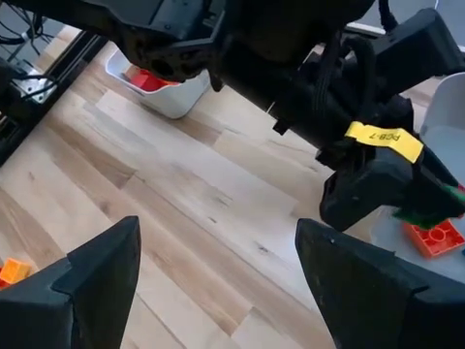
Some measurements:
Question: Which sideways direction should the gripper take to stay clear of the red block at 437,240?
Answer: left

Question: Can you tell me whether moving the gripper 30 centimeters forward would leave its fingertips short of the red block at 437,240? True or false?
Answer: false

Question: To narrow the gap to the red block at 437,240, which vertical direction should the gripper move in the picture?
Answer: down

